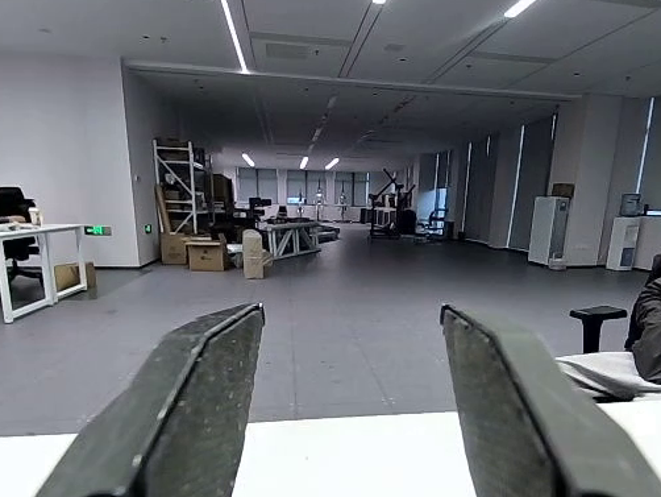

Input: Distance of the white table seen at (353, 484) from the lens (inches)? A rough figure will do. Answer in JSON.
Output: {"answer_in": 16}
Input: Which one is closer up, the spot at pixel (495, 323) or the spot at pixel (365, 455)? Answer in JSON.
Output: {"answer": "spot at pixel (495, 323)"}
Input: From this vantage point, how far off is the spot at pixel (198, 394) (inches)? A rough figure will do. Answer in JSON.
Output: {"answer_in": 3}
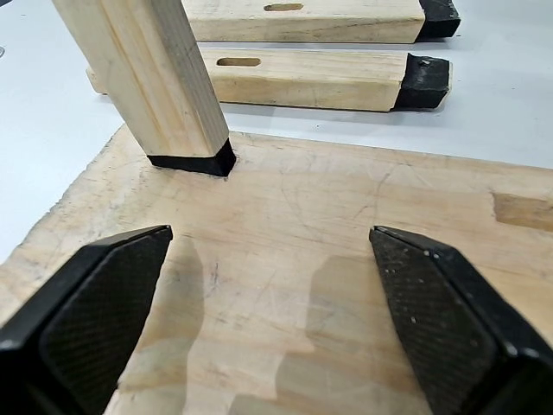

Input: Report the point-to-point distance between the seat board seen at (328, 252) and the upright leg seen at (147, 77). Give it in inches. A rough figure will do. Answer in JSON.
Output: {"answer_in": 4}
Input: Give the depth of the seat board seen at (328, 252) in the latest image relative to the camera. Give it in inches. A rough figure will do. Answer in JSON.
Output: {"answer_in": 4}
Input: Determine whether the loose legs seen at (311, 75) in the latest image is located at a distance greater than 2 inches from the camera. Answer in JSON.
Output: {"answer": true}
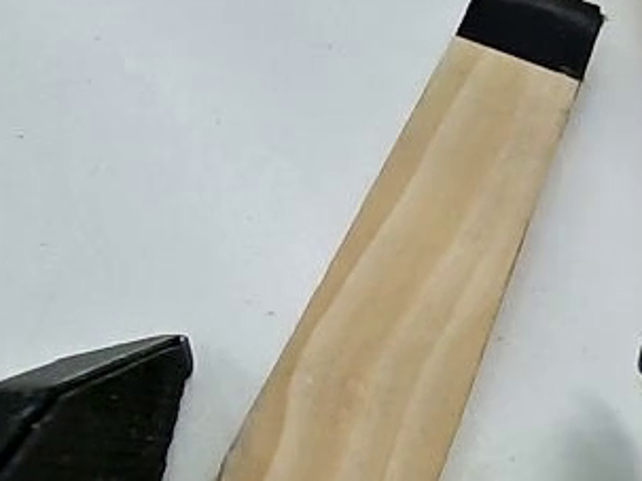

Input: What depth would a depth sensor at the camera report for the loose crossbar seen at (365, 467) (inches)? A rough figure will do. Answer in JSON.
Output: {"answer_in": 4}
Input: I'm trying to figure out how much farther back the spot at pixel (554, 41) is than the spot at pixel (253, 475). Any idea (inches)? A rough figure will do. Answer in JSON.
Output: {"answer_in": 2}
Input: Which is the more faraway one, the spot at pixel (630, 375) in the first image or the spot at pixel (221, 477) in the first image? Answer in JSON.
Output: {"answer": "spot at pixel (630, 375) in the first image"}
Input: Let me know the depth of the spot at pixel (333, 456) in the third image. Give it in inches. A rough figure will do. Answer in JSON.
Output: {"answer_in": 4}
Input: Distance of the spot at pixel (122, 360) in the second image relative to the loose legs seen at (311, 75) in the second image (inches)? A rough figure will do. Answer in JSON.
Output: {"answer_in": 6}
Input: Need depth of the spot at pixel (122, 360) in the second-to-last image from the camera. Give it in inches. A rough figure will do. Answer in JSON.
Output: {"answer_in": 3}
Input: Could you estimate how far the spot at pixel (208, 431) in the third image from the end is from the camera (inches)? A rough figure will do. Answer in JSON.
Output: {"answer_in": 3}
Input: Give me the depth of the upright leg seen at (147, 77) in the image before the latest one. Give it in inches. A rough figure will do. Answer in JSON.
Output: {"answer_in": 4}
